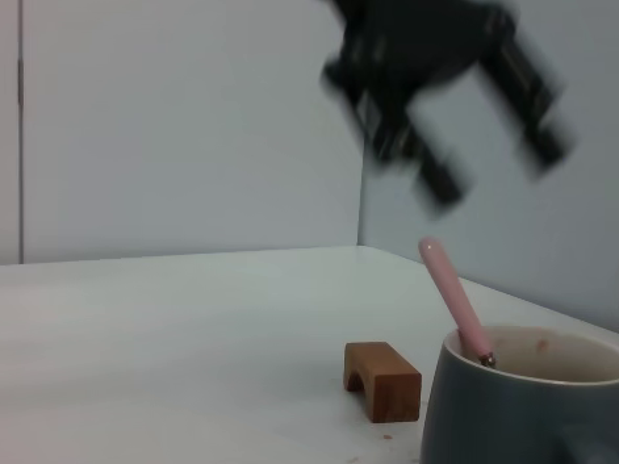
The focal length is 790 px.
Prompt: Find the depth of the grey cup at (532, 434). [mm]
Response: 293 mm

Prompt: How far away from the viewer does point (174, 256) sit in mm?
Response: 887 mm

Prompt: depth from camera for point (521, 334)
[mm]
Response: 362 mm

